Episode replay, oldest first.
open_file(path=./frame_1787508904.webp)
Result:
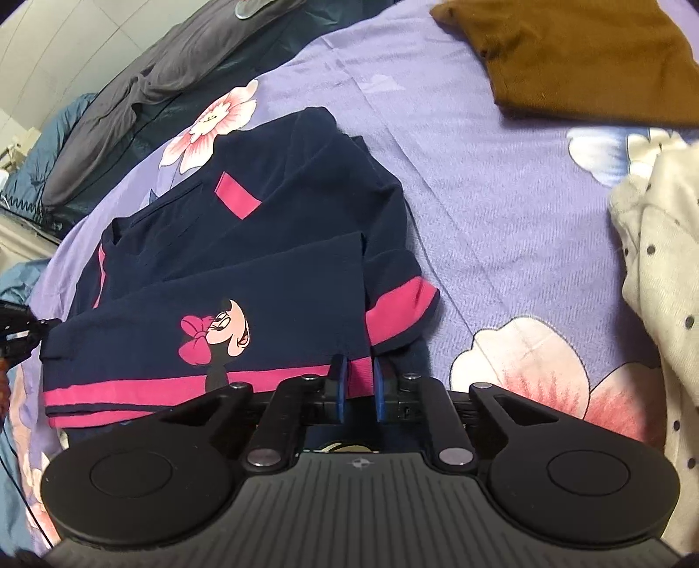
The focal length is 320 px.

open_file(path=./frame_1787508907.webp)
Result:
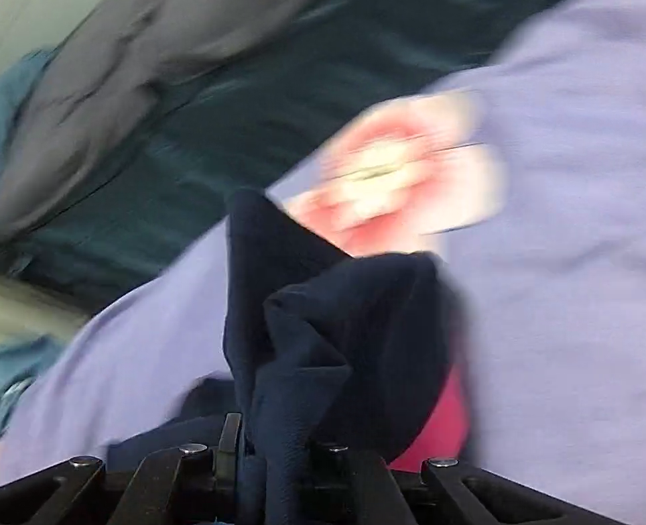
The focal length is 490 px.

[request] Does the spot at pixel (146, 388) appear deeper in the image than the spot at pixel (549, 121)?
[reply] yes
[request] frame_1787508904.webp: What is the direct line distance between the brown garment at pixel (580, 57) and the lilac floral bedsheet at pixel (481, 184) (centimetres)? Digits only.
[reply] 14.0
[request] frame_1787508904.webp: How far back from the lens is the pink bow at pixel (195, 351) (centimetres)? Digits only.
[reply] 19.5
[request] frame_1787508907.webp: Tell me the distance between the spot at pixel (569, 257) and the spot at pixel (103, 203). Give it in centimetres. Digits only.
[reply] 94.3
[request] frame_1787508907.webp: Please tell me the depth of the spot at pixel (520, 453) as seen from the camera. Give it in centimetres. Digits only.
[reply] 18.4
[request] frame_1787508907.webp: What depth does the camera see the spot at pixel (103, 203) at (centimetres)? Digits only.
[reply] 95.6
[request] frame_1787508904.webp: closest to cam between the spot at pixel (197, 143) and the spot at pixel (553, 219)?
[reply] spot at pixel (553, 219)
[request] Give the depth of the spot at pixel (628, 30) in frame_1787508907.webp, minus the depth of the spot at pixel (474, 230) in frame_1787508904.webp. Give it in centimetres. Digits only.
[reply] 4.4
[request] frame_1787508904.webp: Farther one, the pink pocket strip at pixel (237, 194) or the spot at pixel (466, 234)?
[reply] pink pocket strip at pixel (237, 194)
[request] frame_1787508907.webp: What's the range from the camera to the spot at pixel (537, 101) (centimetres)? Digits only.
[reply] 24.2
